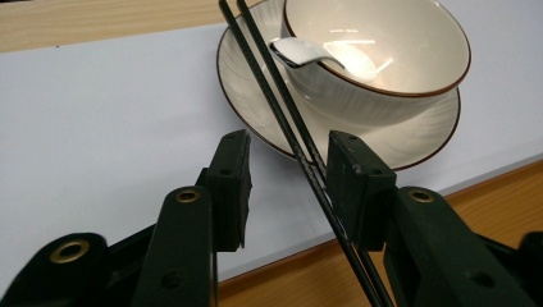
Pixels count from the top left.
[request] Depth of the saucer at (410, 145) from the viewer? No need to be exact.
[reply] 19 cm.
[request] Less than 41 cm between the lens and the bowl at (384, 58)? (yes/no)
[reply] Yes.
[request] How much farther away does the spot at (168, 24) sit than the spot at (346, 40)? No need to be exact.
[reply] 5 cm.
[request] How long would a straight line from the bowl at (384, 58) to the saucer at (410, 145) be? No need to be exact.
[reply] 7 cm.
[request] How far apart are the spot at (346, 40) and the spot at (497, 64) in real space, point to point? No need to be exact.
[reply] 19 cm.
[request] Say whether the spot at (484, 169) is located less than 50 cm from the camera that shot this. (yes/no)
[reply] Yes.
